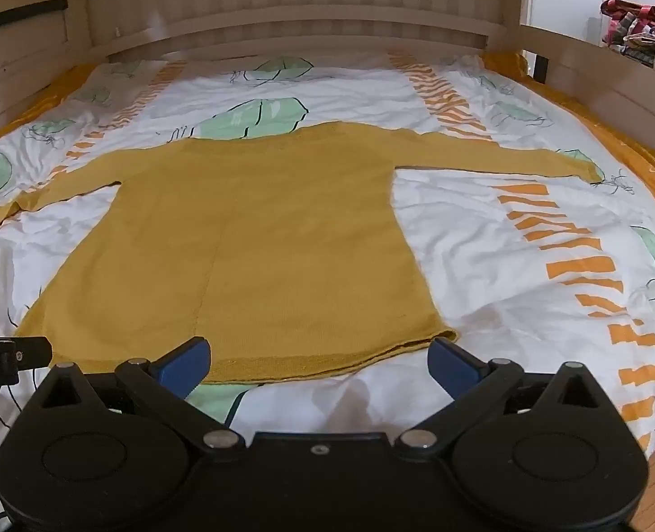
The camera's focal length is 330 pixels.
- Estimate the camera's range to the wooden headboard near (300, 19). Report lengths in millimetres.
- 1060 mm
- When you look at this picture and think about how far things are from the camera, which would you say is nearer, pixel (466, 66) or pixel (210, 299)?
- pixel (210, 299)
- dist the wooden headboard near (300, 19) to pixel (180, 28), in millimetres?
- 501 mm
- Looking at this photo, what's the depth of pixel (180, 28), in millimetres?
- 1031 mm
